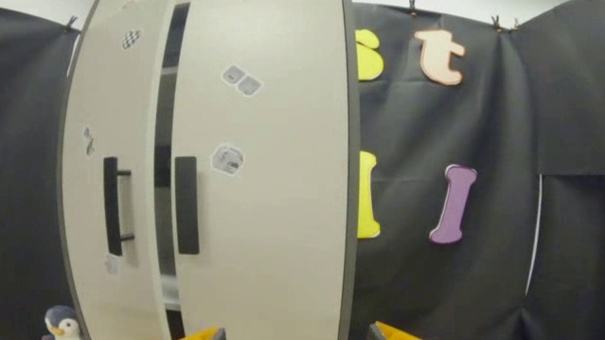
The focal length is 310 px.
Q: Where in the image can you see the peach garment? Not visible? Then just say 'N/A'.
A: N/A
Q: Estimate the camera's range to pixel (214,114). (Unit: metres) No need to be exact.
A: 0.41
Q: Point to a toy penguin, then give the depth in metres. Not visible? Then just say 'N/A'.
A: (68,339), 0.48 meters
Q: Which is nearer to the camera, would you say: pixel (442,316) or pixel (173,298)?
A: pixel (173,298)
